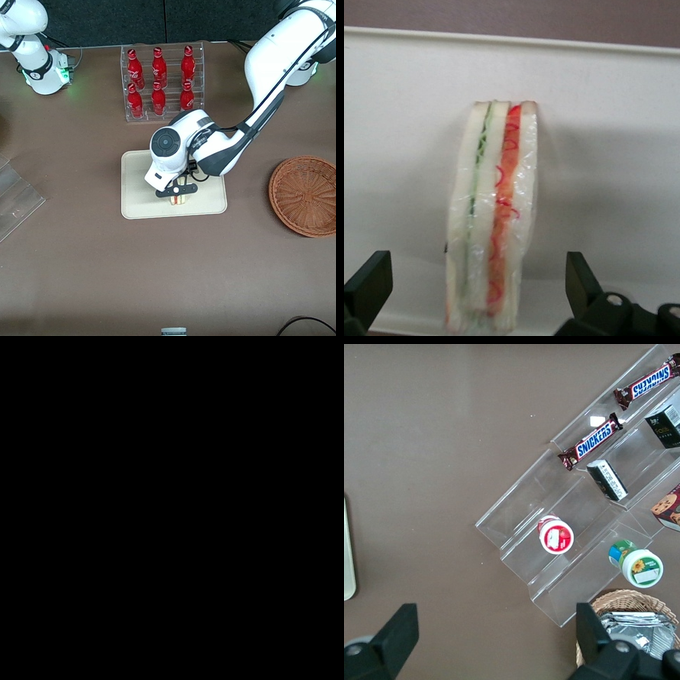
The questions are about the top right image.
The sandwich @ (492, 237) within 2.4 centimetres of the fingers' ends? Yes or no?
yes
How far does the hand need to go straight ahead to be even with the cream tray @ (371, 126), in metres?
Around 0.08 metres forward.
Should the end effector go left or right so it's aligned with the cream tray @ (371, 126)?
Confirmed: left.
